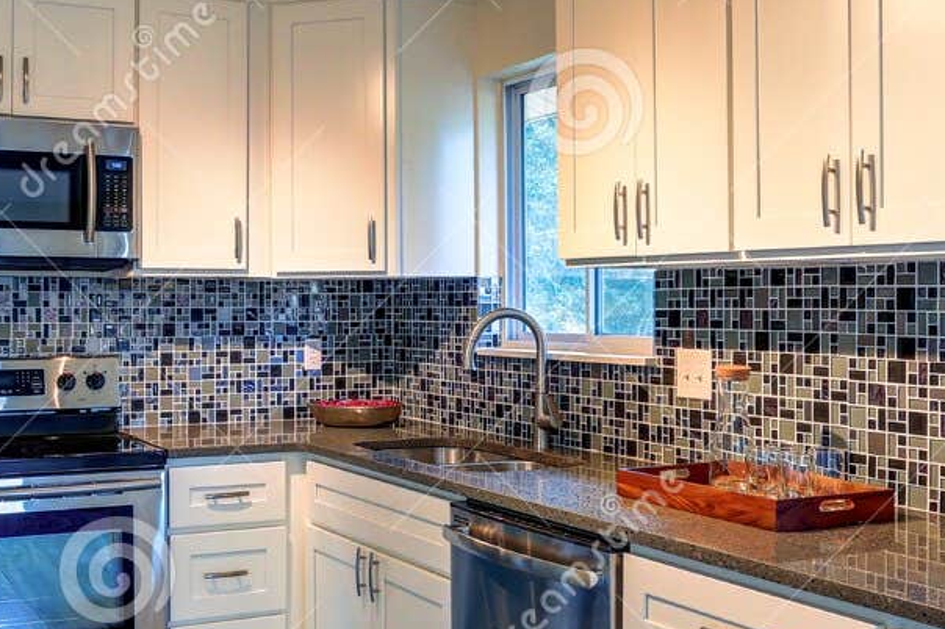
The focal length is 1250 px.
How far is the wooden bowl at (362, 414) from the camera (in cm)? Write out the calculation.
Opposite edges: (310, 412), (402, 412)
Real size ≈ 31.2 cm
Apparent size = 402 - 310 = 92 px
Depth = focal length × real size / apparent size = 1250 × 31.2 / 92 = 423.9 cm
